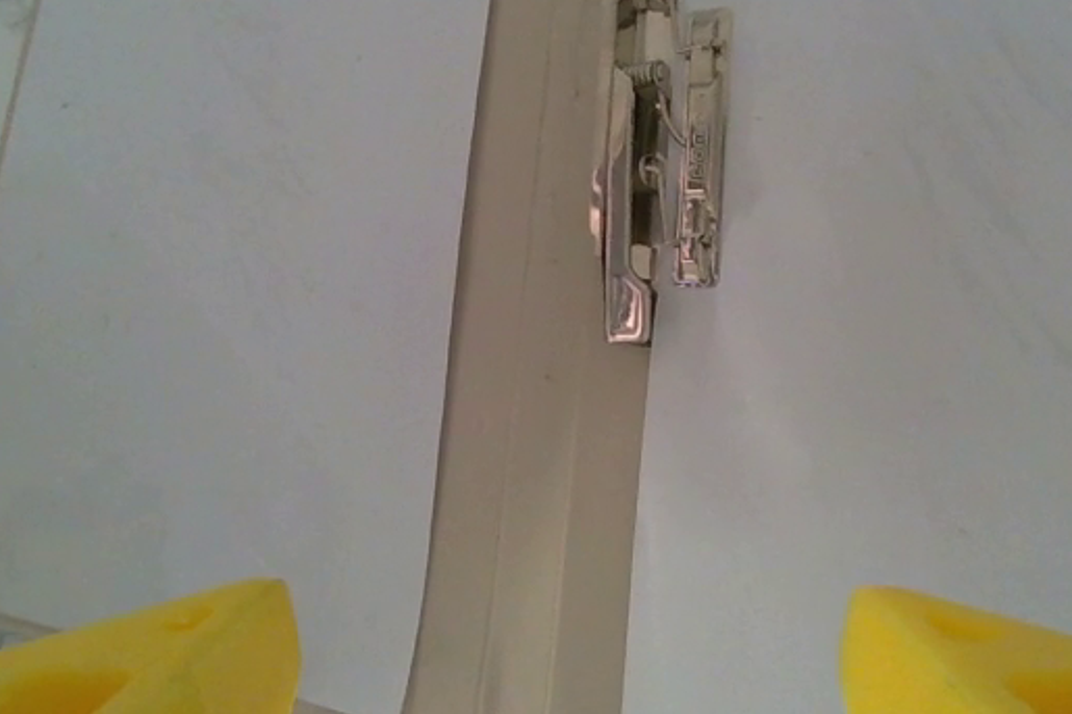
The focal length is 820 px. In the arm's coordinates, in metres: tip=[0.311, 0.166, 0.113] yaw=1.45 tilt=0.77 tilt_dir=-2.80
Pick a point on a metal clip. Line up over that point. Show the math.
Metal clip: at (658, 157)
Going straight down, the gripper lands at: (748, 570)
Offset right in the image ~ -0.016 m
Offset up in the image ~ 0.100 m
Image right, in the arm's axes = (cos(yaw), sin(yaw)) = (cos(1.45), sin(1.45)) = (0.121, 0.993)
Image up, in the arm's axes = (-sin(yaw), cos(yaw)) = (-0.993, 0.121)
Move = offset right * image right + offset up * image up = -0.016 * (0.121, 0.993) + 0.100 * (-0.993, 0.121) = (-0.101, -0.004) m
New position = tip + move = (0.311, 0.166) + (-0.101, -0.004) = (0.210, 0.162) m
Length of the move = sqrt((-0.101)**2 + (-0.004)**2) = 0.101 m
Already lined up (within 0.02 m)? 0.101 >= 0.02, so no
